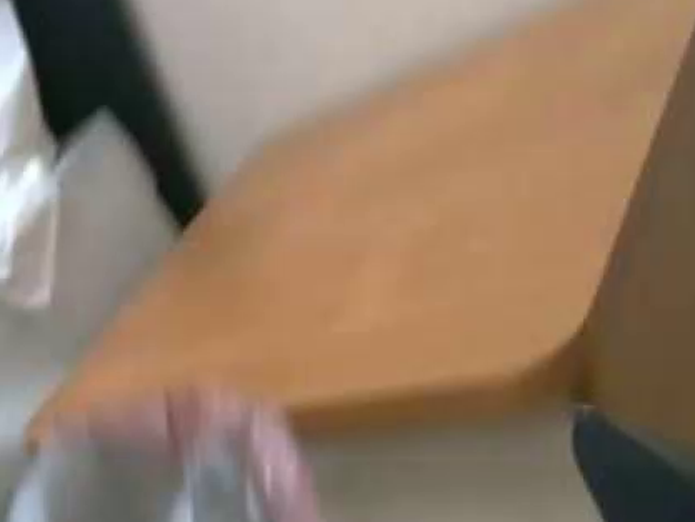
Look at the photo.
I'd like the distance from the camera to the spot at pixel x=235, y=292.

52.6cm

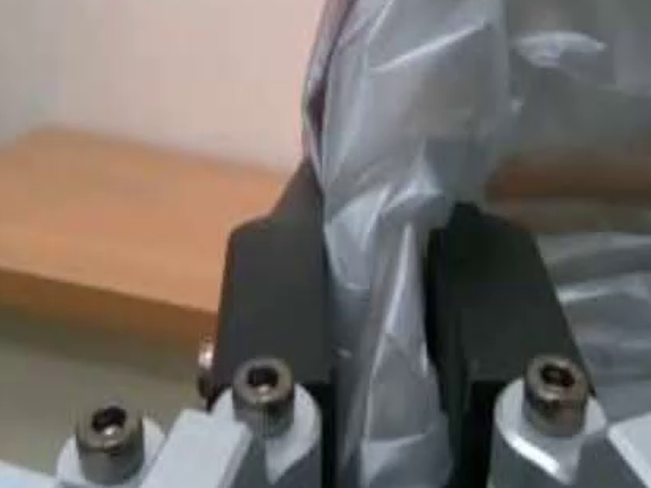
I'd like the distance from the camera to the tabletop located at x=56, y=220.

39.8cm

